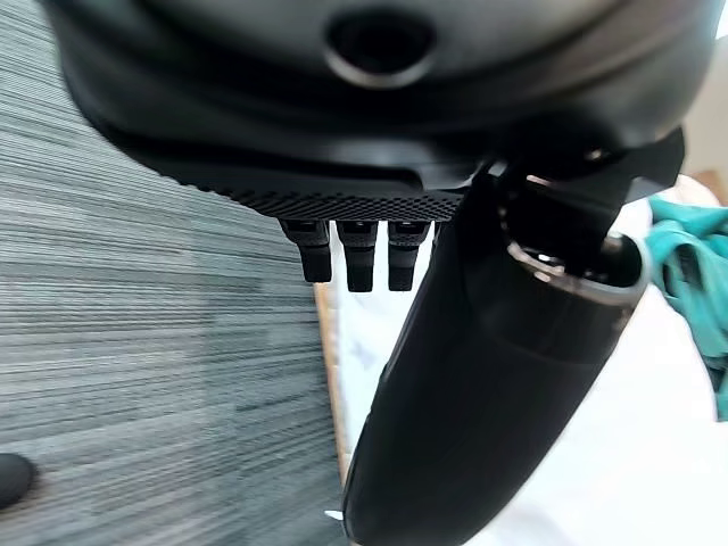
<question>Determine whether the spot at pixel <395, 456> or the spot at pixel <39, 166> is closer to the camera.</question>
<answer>spot at pixel <395, 456></answer>
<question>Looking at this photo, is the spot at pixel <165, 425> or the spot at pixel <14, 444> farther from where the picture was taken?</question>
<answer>spot at pixel <165, 425></answer>
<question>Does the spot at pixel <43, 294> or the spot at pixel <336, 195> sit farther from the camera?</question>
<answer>spot at pixel <43, 294></answer>
